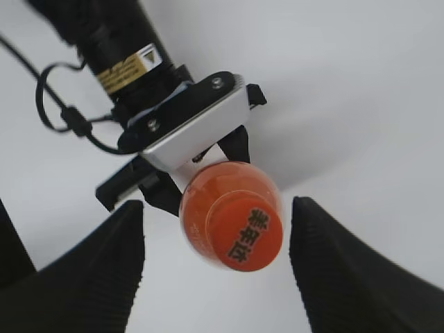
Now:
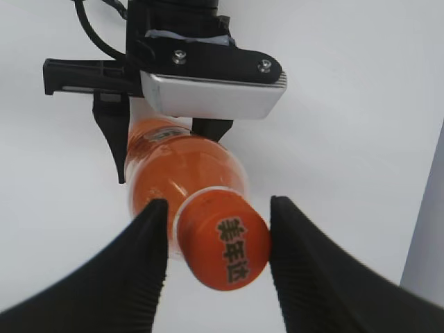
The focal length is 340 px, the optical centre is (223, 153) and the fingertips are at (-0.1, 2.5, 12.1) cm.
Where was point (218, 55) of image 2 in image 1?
[180, 101]
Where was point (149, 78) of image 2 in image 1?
[144, 154]
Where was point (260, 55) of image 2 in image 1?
[211, 78]
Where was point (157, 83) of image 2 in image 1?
[151, 153]
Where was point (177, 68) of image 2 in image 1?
[157, 133]
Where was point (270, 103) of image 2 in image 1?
[243, 102]
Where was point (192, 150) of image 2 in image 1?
[208, 180]
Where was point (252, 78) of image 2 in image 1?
[214, 98]
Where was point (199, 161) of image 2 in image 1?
[217, 184]
